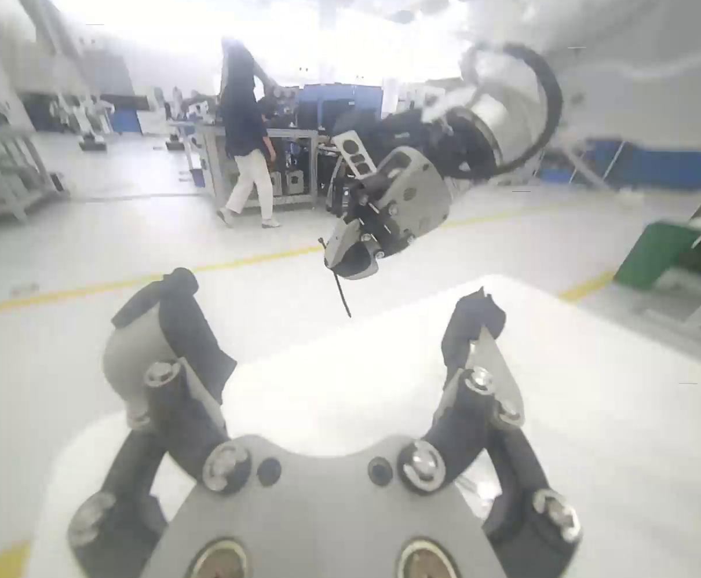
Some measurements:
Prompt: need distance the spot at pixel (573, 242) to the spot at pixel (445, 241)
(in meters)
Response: 1.367 meters

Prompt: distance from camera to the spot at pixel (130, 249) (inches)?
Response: 84.7 inches

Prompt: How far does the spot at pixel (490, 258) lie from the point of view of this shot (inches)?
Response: 98.4 inches

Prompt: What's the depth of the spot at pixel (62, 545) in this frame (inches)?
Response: 9.2 inches

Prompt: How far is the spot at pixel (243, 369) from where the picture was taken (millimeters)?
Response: 433 millimeters

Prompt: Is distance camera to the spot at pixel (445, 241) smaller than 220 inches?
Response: yes

